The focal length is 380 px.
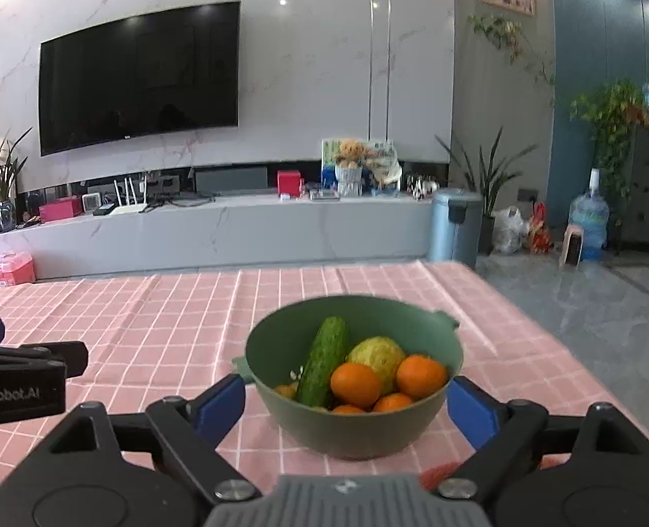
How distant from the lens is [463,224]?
1.58 metres

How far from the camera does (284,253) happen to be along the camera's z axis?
1892mm

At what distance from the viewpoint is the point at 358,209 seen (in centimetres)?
184.9

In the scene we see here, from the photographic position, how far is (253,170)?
2004 mm

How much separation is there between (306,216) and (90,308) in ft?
4.42

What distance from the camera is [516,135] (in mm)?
2058

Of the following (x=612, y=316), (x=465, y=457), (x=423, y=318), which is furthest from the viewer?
(x=612, y=316)

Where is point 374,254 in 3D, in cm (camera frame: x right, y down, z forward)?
(25.5, -4.6, 194.3)

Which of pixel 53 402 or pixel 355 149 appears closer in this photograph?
pixel 53 402

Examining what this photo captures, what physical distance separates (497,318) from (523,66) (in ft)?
6.95

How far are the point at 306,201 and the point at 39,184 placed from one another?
1702 mm

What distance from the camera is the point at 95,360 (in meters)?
0.42

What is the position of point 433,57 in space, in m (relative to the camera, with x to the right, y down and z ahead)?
(0.584, -1.164, 1.840)

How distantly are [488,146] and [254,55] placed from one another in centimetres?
143.3

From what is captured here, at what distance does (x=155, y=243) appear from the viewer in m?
1.79

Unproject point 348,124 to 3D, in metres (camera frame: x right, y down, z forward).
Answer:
(0.120, -0.752, 1.950)

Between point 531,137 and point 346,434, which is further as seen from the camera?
point 531,137

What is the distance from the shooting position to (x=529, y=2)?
1728 mm

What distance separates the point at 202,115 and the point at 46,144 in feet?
3.20

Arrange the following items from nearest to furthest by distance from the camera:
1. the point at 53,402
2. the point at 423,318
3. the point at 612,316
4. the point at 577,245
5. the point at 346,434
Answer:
the point at 53,402 → the point at 346,434 → the point at 423,318 → the point at 612,316 → the point at 577,245

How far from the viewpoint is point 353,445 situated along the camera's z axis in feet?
0.87

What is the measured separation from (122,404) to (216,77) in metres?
1.76

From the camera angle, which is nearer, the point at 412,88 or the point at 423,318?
the point at 423,318
